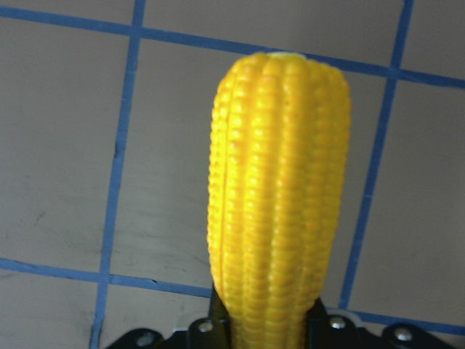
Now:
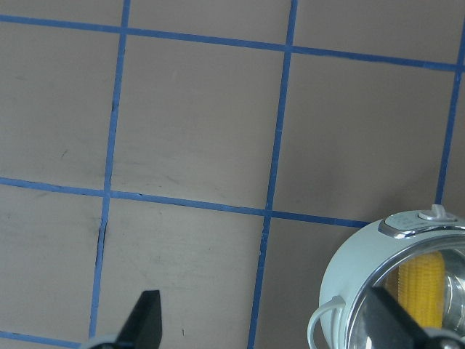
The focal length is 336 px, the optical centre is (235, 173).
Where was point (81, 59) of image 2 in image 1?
[65, 74]
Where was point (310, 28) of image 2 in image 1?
[428, 43]
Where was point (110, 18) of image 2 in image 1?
[116, 11]
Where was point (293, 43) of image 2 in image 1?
[402, 66]
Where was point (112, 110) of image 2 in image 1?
[115, 156]
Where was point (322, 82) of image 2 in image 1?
[439, 128]
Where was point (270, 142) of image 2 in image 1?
[353, 213]
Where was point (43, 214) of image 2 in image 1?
[9, 303]
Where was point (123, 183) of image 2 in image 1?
[130, 264]
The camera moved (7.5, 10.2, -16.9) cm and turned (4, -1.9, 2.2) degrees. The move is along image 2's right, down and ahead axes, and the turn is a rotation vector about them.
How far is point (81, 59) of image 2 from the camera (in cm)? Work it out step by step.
Match in image 1: (65, 74)
Lens distortion: small
Without the rotation = (65, 74) rotated by (-4, 1.9, -2.2) degrees = (78, 106)
Parallax in y = 106 − 59 = 47 px
Pixels from centre = 106 − 173 = -67 px
Depth = (focal length × move down − pixels from centre × move ahead) / parallax = (336 × 10.2 − (-67) × (-16.9)) / 47 = (3427.2 − 1132.3) / 47 = 2294.9 / 47 = 48.8 cm
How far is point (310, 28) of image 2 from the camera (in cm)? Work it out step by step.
Match in image 1: (428, 43)
Lens distortion: small
Without the rotation = (428, 43) rotated by (-4, 1.9, -2.2) degrees = (433, 60)
Parallax in x = 433 − 310 = 123 px
Pixels from centre = 433 − 235 = 198 px
Depth = (focal length × move right − pixels from centre × move ahead) / parallax = (336 × 7.5 − 198 × (-16.9)) / 123 = (2520 − (-3346.2)) / 123 = 5866.2 / 123 = 47.7 cm
